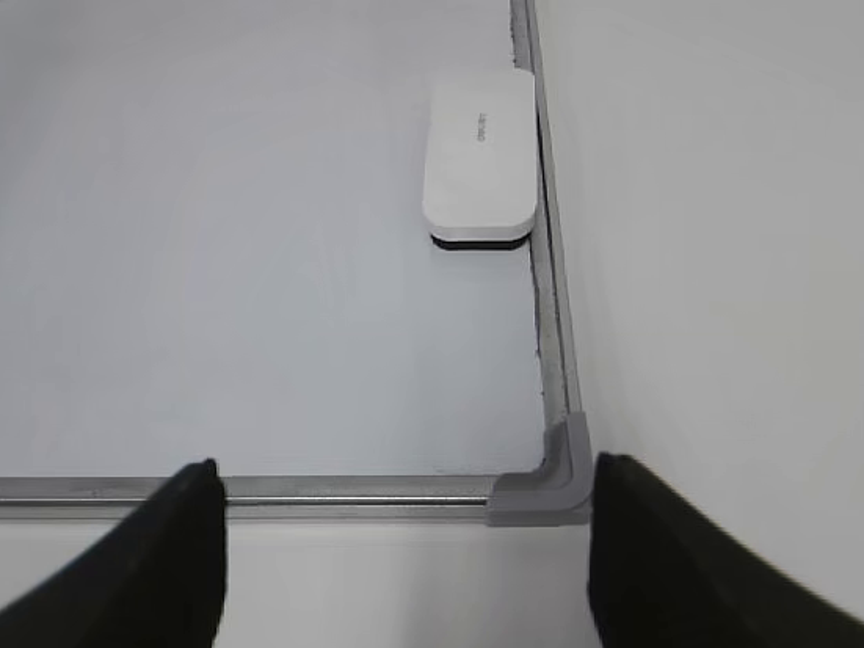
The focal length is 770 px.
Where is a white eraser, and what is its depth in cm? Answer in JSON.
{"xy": [479, 195], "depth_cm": 42.0}
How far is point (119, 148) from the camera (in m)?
0.497
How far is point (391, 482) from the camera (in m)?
0.342
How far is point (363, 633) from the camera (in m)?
0.316
